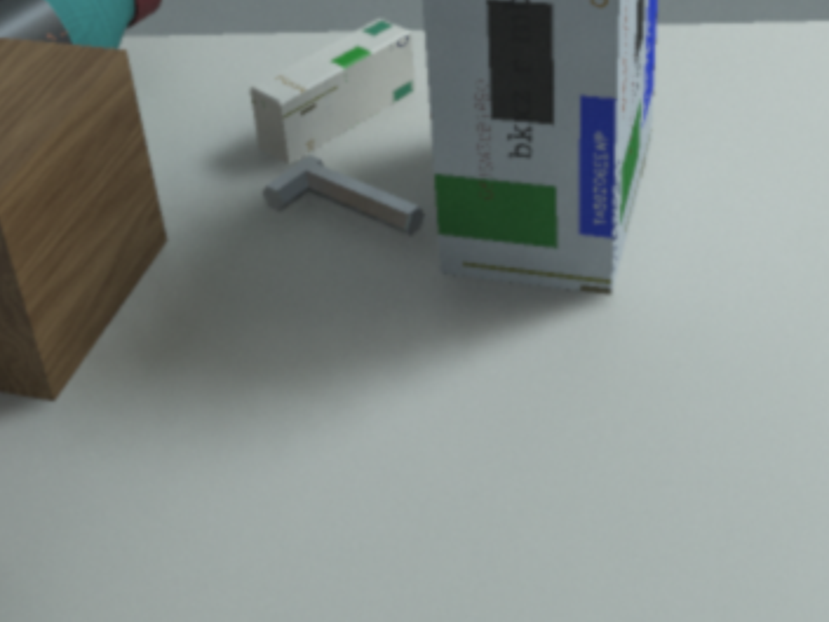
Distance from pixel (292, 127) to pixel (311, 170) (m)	0.02
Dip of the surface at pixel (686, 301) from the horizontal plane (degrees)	0
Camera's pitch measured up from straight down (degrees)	50
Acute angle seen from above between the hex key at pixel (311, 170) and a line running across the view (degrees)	39
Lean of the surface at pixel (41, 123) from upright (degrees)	89
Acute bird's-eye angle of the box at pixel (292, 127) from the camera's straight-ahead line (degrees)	47
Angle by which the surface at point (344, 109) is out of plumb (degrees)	0
